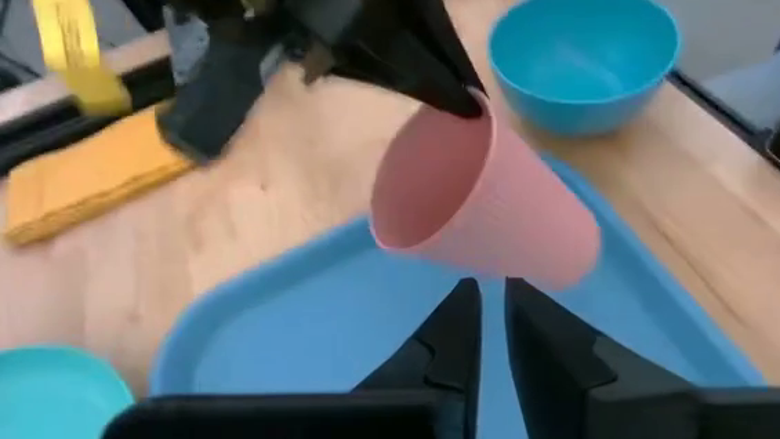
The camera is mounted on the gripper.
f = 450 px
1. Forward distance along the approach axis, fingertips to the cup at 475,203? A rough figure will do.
Around 0.07m to go.
